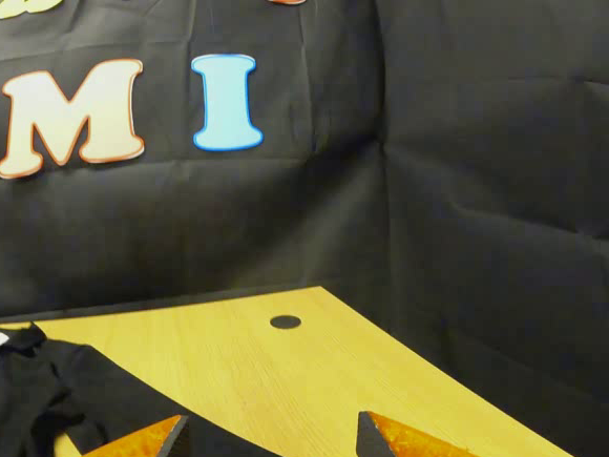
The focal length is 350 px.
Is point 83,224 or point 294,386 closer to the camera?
point 294,386

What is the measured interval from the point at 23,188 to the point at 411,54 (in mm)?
1050

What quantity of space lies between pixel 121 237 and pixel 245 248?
0.297 meters

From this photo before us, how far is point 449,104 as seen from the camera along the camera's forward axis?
2.543 ft

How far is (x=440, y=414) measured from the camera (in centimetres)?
29.9

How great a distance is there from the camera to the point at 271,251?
867 millimetres

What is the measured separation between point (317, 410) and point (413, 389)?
0.119 m

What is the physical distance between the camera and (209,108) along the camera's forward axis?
29.73 inches

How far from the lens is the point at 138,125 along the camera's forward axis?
687 millimetres

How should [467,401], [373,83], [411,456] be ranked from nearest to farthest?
1. [411,456]
2. [467,401]
3. [373,83]

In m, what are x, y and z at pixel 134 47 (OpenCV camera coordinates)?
(-0.380, -0.529, 0.667)

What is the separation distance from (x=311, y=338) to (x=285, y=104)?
64.6 cm

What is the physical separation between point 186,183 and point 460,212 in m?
0.646

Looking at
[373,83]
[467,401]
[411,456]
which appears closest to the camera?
[411,456]

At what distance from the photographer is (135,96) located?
0.679 metres

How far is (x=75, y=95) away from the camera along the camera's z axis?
2.011 feet

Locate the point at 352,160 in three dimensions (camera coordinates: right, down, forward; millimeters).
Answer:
(133, -216, 936)

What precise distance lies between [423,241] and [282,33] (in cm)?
74.6

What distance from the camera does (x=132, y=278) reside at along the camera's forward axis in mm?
714

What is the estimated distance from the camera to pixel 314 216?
907 millimetres

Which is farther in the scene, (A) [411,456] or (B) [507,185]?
(B) [507,185]

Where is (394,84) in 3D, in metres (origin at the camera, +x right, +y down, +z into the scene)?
(0.267, -0.486, 0.917)

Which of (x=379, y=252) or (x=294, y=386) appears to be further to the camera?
(x=379, y=252)
